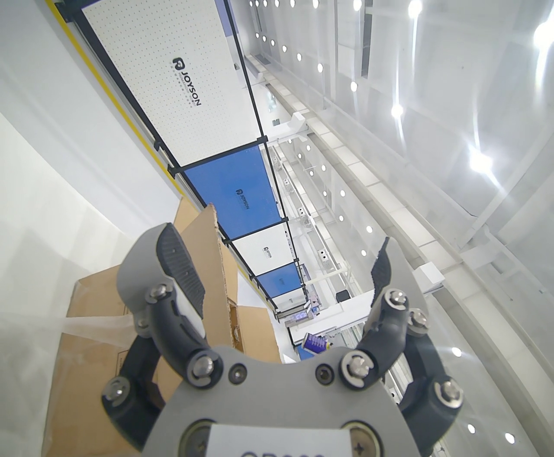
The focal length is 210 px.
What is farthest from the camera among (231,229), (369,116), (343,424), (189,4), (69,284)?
(369,116)

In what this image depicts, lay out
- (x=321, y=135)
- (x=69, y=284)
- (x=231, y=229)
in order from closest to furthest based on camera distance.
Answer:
(x=69, y=284), (x=231, y=229), (x=321, y=135)

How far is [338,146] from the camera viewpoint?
7.301 metres

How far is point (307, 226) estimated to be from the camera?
25.221 feet

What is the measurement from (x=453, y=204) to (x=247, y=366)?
6.134 m

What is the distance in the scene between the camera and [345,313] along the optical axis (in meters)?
5.966

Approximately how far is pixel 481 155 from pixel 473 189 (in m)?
0.740

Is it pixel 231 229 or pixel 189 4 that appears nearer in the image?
pixel 189 4

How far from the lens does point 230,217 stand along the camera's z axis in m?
3.094

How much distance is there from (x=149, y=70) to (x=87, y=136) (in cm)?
88.7

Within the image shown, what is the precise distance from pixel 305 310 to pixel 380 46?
7.127 metres

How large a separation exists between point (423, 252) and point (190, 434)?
6.391 metres

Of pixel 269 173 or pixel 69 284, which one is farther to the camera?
pixel 269 173

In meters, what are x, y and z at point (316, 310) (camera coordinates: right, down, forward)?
(1.064, 2.562, 6.464)

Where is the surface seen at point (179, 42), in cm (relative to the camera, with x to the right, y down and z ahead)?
(-84.4, -151.7, 158.7)

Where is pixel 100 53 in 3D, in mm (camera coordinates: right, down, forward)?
(-1443, -1383, 1475)

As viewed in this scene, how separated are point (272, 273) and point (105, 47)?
4.076 metres

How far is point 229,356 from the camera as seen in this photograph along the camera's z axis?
0.063 m

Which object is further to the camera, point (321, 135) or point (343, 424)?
point (321, 135)

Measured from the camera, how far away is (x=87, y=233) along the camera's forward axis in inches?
14.28

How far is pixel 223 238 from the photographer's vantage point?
133.40 inches

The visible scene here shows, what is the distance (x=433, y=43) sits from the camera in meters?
3.640

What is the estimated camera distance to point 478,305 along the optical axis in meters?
4.283
